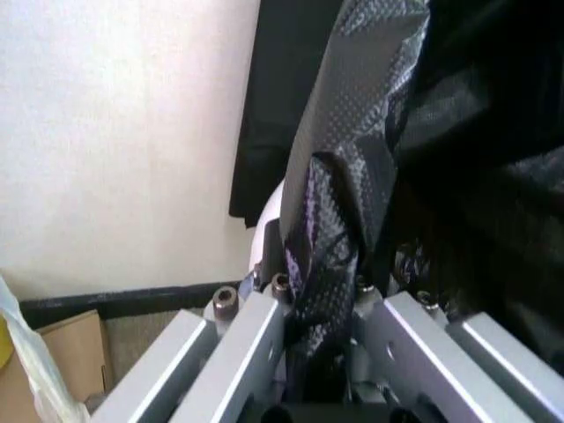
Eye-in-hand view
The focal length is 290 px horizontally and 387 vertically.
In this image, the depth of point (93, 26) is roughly 24.6 cm.
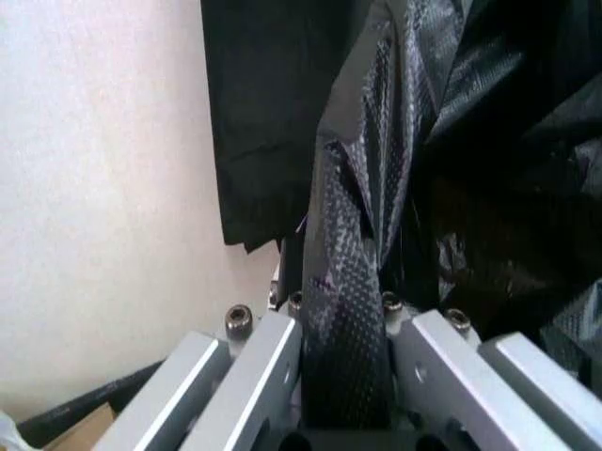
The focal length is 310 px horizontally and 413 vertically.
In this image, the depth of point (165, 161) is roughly 30.9 cm.
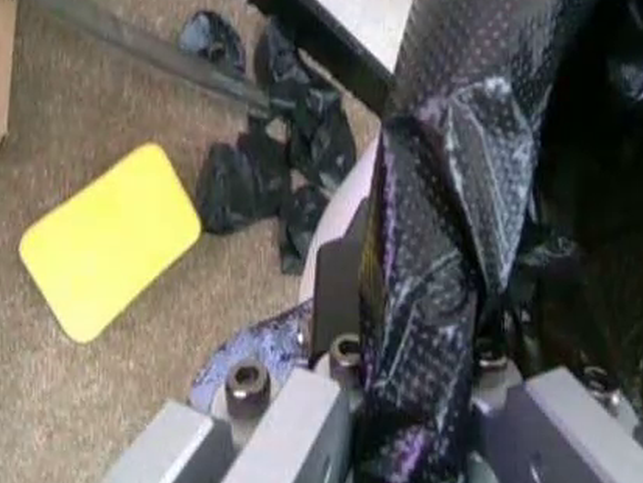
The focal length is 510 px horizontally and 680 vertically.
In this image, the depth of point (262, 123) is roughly 47.0 cm.
